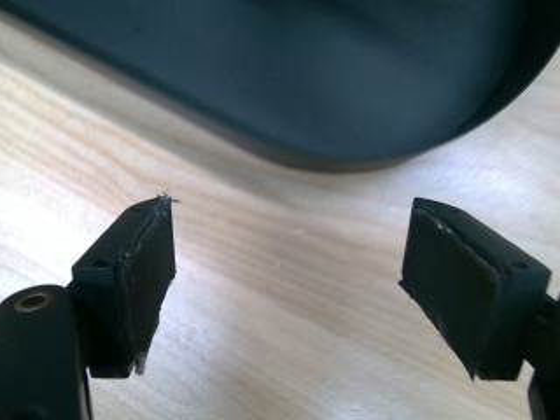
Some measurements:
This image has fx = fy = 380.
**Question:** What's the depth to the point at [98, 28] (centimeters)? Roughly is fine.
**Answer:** 15

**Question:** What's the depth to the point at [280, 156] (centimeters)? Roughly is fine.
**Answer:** 15

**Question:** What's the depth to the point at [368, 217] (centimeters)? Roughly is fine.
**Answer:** 15

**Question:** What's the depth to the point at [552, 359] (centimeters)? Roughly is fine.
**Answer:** 7

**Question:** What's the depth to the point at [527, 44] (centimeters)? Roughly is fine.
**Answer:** 15

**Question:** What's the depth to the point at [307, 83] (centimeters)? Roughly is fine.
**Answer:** 15

